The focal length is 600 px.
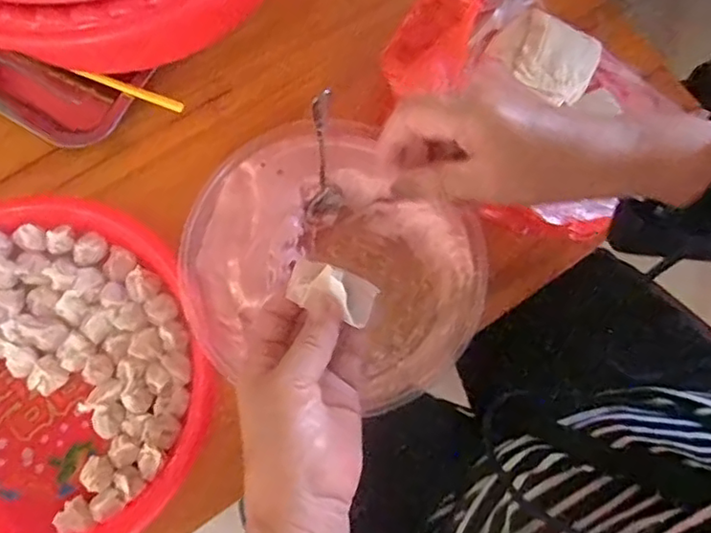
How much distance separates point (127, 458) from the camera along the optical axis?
0.450 meters

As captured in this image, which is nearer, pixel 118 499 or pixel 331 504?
pixel 331 504

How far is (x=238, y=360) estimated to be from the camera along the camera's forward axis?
0.458 m

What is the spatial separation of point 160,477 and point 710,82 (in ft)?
2.519

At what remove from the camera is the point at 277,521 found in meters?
0.317

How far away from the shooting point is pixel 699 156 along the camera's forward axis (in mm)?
343

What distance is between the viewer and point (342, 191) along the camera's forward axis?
19.85 inches

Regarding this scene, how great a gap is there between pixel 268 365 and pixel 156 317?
0.156 metres

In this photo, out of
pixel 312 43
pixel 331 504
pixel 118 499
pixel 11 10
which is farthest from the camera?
pixel 312 43

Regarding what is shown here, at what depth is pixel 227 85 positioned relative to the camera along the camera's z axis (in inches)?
21.24

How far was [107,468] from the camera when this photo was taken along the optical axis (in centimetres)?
44.9

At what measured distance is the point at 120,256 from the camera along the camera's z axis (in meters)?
0.471

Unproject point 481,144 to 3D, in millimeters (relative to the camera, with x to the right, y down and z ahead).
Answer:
(70, -69, 349)

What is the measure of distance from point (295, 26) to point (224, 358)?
0.318 metres

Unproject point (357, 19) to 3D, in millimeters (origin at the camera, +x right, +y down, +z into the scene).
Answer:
(0, -240, 580)

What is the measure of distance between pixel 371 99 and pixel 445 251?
175 mm

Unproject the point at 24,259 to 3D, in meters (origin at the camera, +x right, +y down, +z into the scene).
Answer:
(-0.278, -0.005, 0.477)

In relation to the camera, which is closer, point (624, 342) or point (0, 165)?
point (0, 165)

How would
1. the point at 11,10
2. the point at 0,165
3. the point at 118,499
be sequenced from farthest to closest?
the point at 0,165, the point at 118,499, the point at 11,10

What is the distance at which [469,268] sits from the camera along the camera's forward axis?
49.3cm

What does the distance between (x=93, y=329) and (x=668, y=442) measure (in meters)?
0.420

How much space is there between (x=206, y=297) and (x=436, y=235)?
18.9 centimetres
